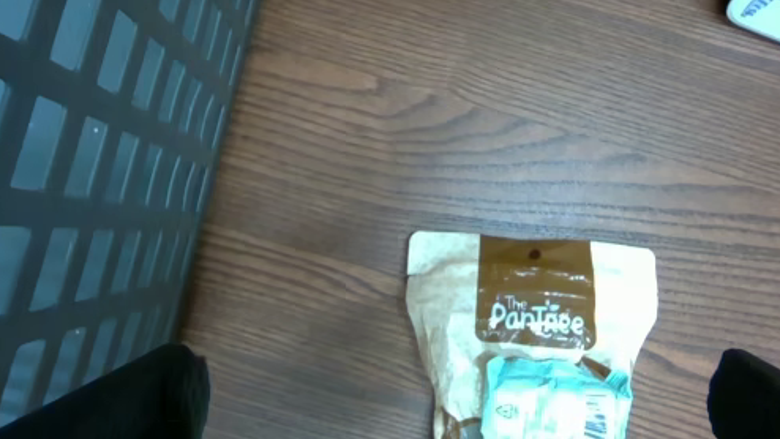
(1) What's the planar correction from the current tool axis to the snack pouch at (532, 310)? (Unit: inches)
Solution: You'd move 1.9in right and 4.7in down.
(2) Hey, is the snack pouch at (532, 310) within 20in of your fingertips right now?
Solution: Yes
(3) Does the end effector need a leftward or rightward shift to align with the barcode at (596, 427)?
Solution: Hmm, right.
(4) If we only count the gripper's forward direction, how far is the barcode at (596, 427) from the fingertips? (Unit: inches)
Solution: 4.6in in the pointing direction.
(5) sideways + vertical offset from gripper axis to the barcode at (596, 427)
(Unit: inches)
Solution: It's 3.1in right and 6.1in down.
